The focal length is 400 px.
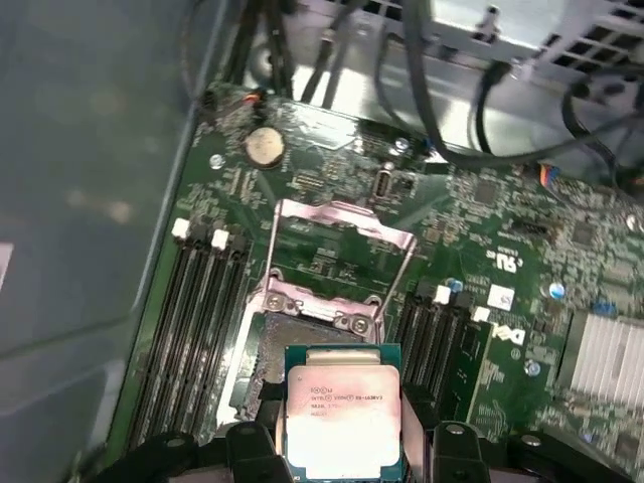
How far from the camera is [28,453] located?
153 millimetres

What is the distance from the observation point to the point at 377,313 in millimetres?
203

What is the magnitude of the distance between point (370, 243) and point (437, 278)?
0.135 ft

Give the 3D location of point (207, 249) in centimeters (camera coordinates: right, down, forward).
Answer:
(-6.0, 0.1, 21.1)

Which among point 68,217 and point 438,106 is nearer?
point 68,217

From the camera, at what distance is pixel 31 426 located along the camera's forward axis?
0.488ft

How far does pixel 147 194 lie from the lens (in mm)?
190

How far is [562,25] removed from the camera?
0.645 ft

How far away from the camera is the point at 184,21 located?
0.581 ft

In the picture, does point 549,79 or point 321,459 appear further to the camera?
point 549,79

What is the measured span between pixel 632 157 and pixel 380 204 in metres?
0.153

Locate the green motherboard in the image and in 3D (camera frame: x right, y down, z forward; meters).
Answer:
(503, 202), at (0.102, -0.025, 0.220)

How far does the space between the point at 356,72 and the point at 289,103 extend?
0.156 ft

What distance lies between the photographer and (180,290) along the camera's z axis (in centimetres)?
21.5

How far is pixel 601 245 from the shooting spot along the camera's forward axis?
0.219 m

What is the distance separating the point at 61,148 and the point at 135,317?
0.113 meters

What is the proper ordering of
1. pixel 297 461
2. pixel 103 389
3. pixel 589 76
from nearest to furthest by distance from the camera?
pixel 297 461 → pixel 103 389 → pixel 589 76

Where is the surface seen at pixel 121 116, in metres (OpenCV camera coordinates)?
(-0.075, -0.050, 0.150)
